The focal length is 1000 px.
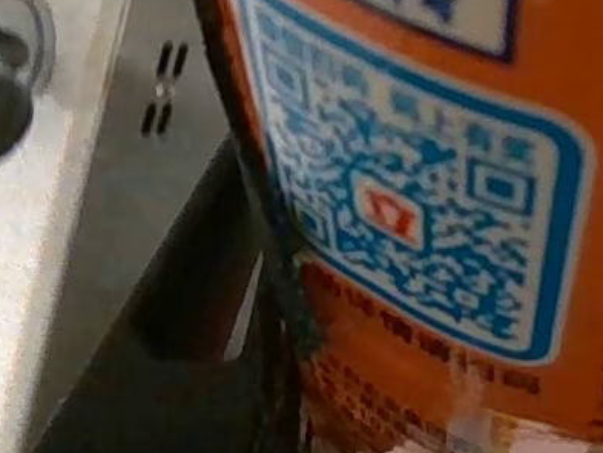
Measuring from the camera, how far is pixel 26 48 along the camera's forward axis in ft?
1.41

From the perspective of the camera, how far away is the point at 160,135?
0.50 meters

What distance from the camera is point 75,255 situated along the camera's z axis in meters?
0.51

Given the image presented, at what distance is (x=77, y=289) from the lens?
0.52 meters

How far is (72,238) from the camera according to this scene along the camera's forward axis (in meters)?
0.51

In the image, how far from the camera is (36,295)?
0.52 meters

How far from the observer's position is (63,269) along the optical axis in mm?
510

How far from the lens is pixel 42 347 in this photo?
0.53m

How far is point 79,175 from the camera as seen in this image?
0.49 meters
